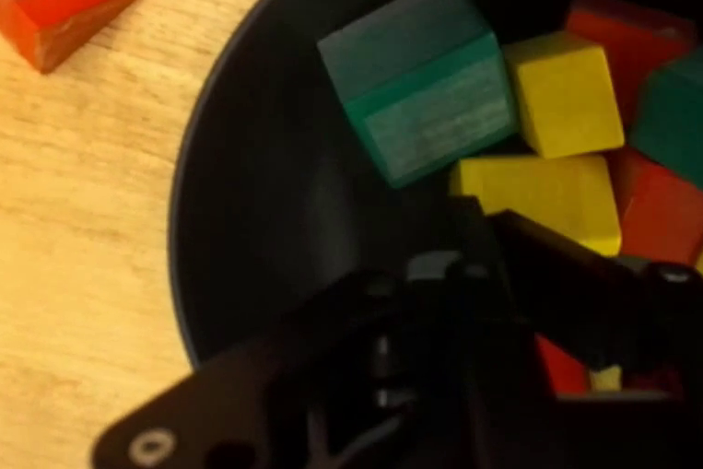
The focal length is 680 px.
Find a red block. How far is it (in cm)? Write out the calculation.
Location: (669, 213)
Edges: (628, 254), (669, 171)
Size in pixels = sqrt((669 - 628)^2 + (254 - 171)^2) = 93 px
Real size: about 2.5 cm
Distance from the camera = focal length * real size / size in pixels = 680 * 2.5 / 93 = 18.3 cm
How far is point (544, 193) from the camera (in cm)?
17.3
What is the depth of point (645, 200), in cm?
17.6
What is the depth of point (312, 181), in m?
0.194
